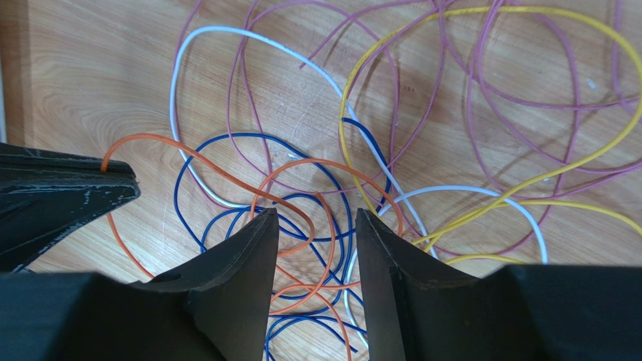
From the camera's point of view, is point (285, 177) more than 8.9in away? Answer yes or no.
no

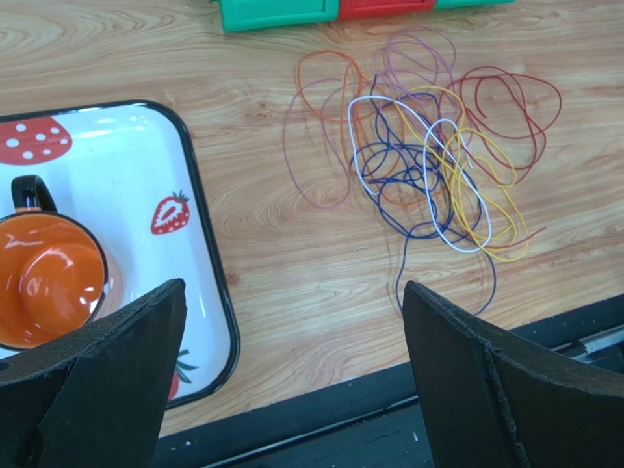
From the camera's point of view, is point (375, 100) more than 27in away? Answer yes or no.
no

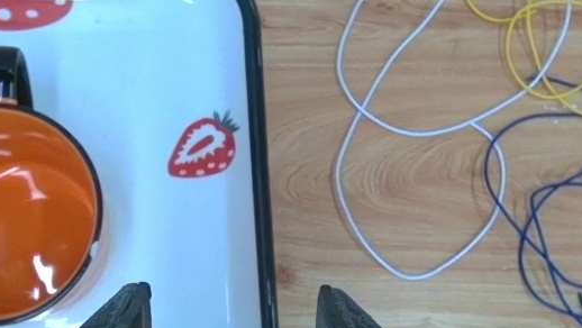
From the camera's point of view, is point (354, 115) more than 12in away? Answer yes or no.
yes

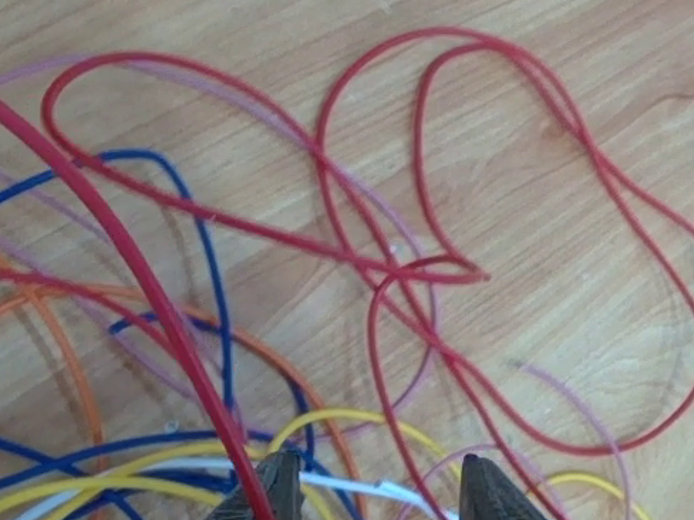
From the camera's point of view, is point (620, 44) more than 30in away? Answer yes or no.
no

